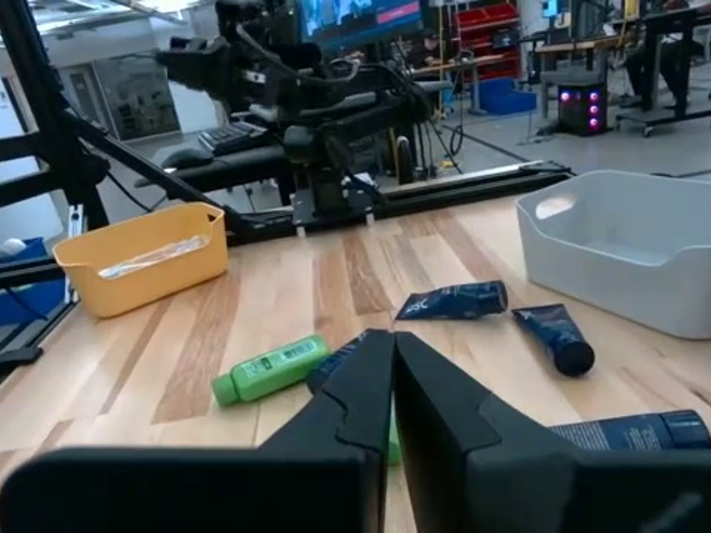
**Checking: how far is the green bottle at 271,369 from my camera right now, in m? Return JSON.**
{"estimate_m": 0.38}

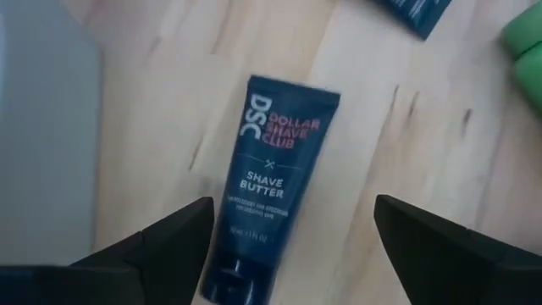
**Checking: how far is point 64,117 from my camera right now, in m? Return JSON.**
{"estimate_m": 0.11}

